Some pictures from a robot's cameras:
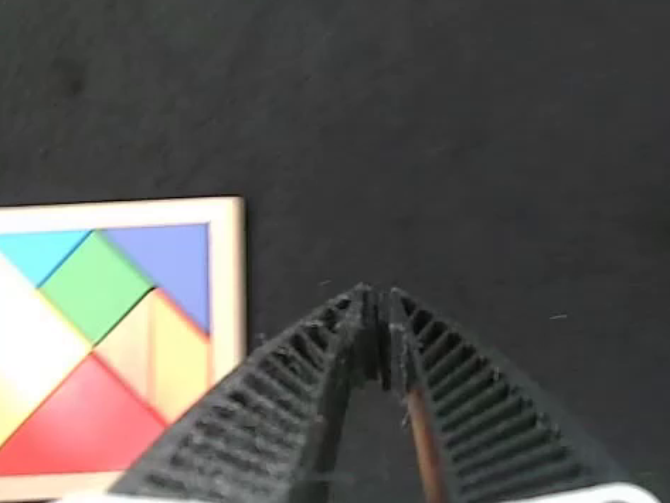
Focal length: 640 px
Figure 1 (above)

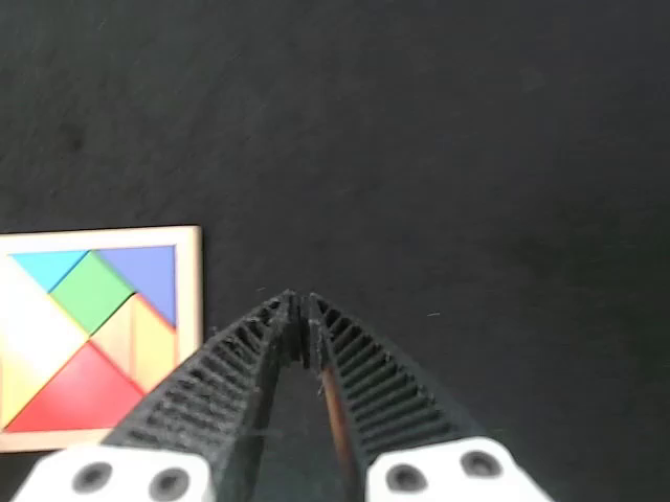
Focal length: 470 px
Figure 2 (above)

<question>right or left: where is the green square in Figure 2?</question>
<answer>Left</answer>
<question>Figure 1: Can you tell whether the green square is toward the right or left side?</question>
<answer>Left</answer>
